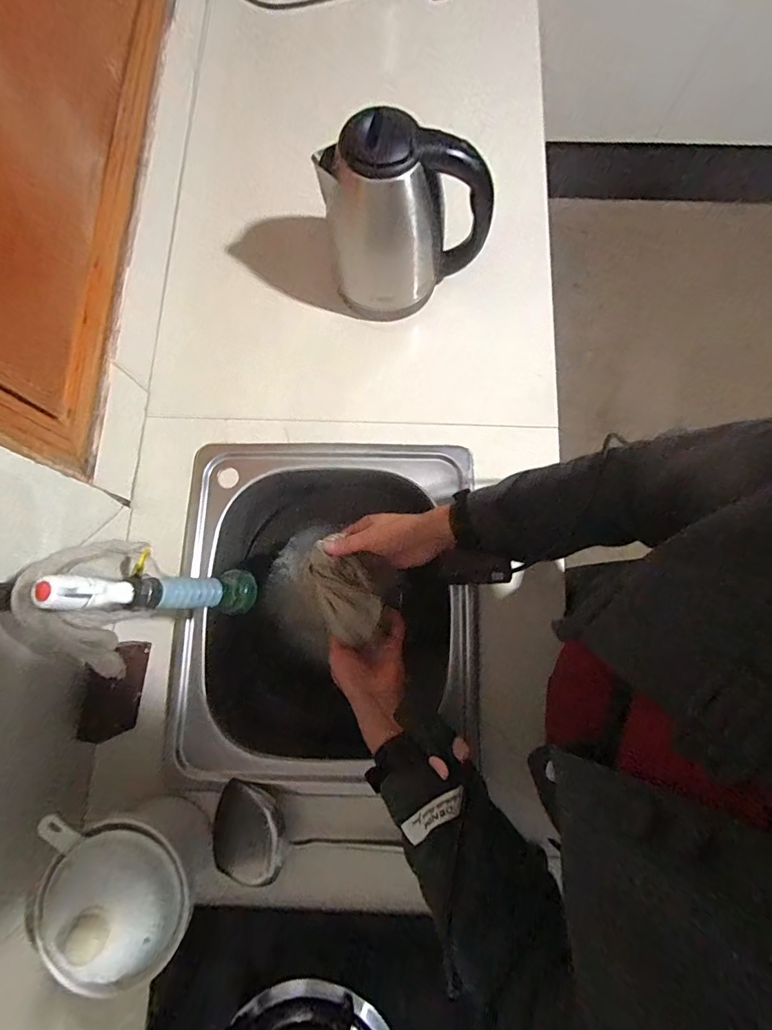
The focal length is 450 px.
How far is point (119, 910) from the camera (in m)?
0.44
